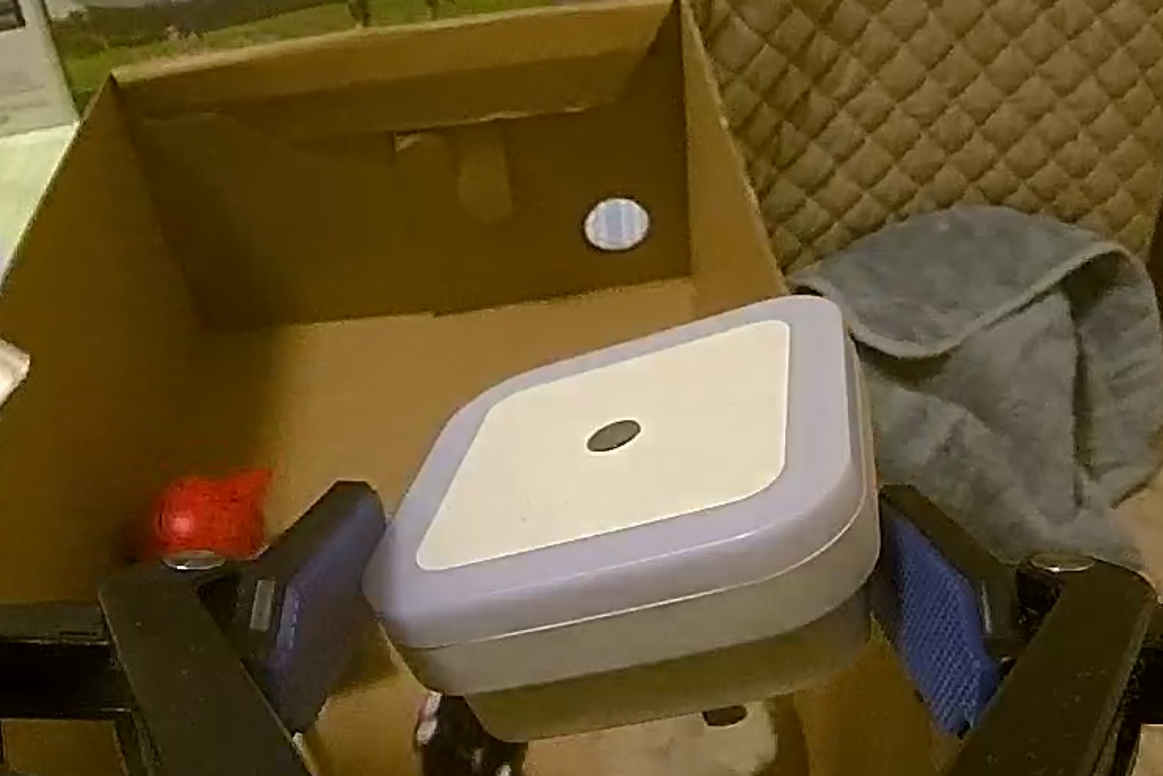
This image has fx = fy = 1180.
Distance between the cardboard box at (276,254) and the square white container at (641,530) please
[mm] 357 millimeters
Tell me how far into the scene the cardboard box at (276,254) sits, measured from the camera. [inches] 17.5 inches
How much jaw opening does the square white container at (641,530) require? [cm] 5.4 centimeters
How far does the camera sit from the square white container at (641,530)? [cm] 11.7 centimeters
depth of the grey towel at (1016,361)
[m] 0.728 meters
